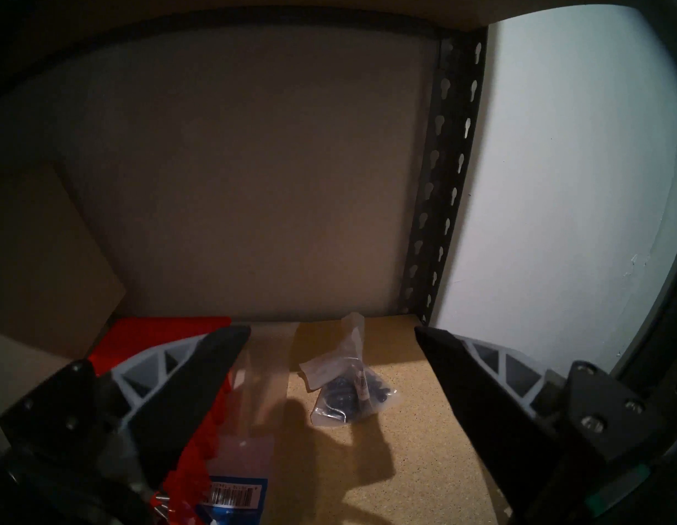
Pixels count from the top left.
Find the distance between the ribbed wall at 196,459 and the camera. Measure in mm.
142

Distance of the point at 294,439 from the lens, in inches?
9.6

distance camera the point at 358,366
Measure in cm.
23.6

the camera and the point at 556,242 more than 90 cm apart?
no

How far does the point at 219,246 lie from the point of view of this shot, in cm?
33.3

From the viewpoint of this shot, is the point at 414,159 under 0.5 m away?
yes

